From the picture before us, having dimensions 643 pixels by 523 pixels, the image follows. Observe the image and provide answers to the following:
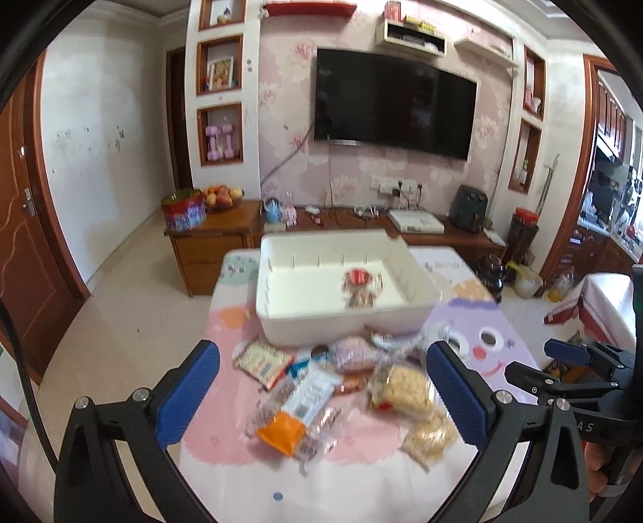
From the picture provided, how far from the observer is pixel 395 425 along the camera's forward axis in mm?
293

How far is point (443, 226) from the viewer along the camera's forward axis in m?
1.535

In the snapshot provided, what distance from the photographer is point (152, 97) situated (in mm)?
1731

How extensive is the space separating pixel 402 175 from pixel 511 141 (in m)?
0.992

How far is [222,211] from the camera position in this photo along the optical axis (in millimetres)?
1309

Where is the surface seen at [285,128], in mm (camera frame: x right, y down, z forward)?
(-205, -883, 1319)

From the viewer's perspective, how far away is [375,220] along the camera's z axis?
152.1cm

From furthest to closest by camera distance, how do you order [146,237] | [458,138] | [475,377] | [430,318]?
[146,237] → [458,138] → [430,318] → [475,377]

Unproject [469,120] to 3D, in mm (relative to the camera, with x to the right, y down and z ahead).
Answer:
(1020, -1031, 1208)

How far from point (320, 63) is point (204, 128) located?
0.791 metres

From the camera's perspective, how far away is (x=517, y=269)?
1419 millimetres

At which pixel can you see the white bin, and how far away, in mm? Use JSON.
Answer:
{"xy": [349, 326], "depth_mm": 383}

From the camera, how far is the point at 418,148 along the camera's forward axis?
1358 mm

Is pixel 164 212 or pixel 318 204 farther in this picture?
pixel 318 204

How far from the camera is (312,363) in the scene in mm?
322

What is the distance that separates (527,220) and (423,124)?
1010 millimetres

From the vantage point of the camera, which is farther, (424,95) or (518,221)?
(518,221)

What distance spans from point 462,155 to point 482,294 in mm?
1347
